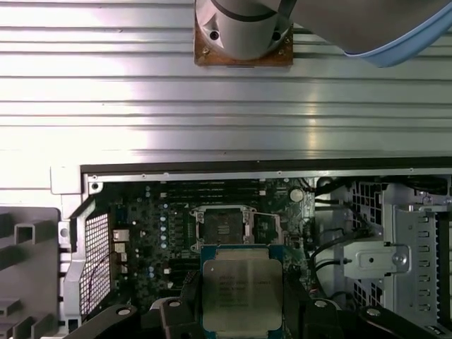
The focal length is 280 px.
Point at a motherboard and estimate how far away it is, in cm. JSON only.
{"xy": [165, 220], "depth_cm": 43.1}
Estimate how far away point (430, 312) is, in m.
0.36
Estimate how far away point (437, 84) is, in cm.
45.8
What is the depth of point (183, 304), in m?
0.11
